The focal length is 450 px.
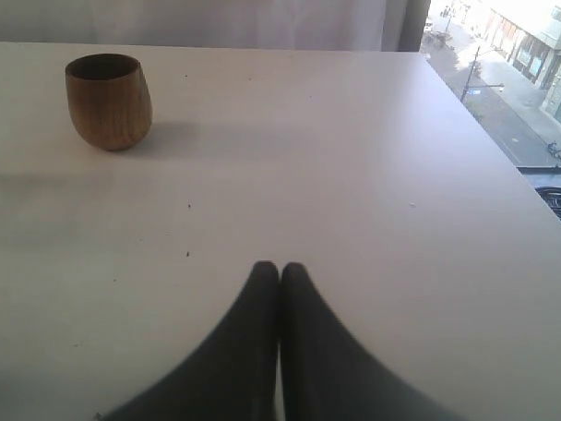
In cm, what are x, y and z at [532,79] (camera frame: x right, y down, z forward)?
(117.9, -61.2, 213.2)

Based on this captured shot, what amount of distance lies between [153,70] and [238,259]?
0.390 metres

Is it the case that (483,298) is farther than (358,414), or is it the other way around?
(483,298)

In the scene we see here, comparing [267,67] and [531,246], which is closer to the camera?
[531,246]

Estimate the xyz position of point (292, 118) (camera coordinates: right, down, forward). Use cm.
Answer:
(1.5, -10.9, 53.3)

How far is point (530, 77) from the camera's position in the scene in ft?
6.978

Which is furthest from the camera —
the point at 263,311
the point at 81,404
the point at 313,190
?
the point at 313,190

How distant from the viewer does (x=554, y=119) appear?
206.6cm

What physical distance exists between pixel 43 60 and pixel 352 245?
20.94 inches

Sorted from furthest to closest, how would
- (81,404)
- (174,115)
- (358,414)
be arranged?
(174,115)
(81,404)
(358,414)

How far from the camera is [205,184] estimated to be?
423mm

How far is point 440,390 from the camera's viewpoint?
10.86 inches

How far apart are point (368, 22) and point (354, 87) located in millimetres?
187

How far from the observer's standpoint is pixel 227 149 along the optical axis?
473 mm

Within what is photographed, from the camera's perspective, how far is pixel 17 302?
0.310 meters

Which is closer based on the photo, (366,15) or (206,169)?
(206,169)

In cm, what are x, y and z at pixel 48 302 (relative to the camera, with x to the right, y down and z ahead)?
(-15.6, 6.2, 31.1)

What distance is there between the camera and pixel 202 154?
0.462 meters

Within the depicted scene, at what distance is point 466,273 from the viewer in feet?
1.150

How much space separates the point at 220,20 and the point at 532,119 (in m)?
1.816

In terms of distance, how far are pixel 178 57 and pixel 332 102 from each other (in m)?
0.255

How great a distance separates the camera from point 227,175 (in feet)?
1.430

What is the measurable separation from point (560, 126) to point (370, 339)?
2.149 meters
